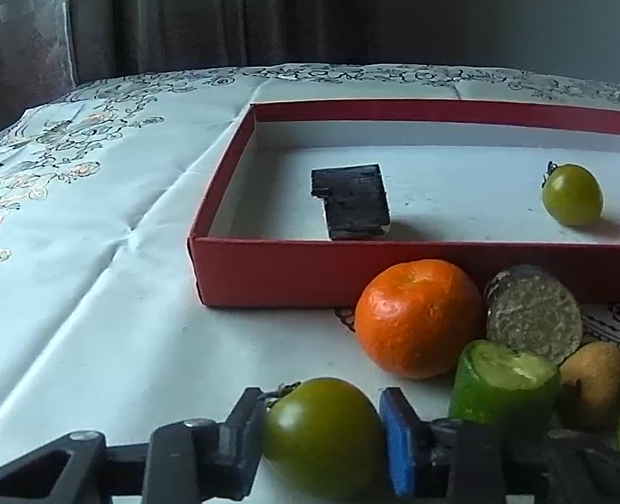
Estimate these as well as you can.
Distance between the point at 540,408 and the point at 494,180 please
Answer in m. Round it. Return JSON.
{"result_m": 0.21}
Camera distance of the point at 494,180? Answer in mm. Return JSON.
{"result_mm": 315}
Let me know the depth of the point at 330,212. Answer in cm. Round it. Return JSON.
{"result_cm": 24}
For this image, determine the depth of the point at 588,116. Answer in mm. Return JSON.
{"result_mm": 350}
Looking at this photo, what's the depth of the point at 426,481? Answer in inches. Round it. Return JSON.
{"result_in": 4}
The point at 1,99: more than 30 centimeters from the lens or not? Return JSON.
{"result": true}
